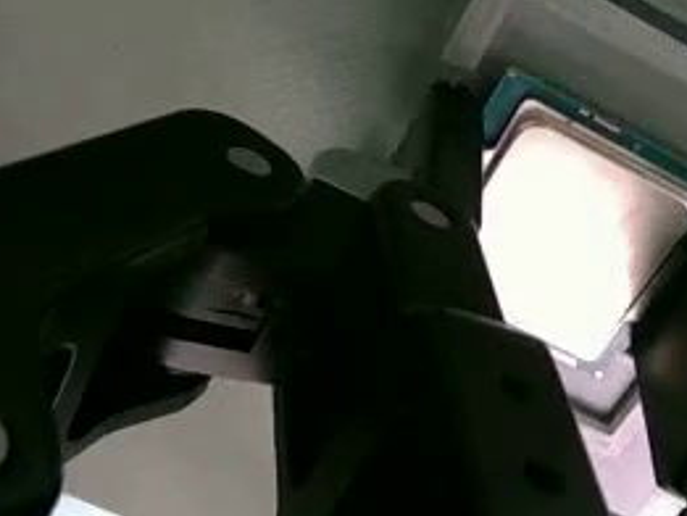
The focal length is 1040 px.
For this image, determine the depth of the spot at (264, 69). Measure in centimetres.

15.9 cm

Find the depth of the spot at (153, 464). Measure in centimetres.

20.2 cm

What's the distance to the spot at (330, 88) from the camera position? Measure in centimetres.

15.9 cm

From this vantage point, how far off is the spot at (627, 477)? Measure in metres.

0.185 m

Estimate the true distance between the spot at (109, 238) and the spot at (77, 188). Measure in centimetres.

0.7 cm

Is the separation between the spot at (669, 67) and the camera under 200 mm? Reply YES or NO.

YES

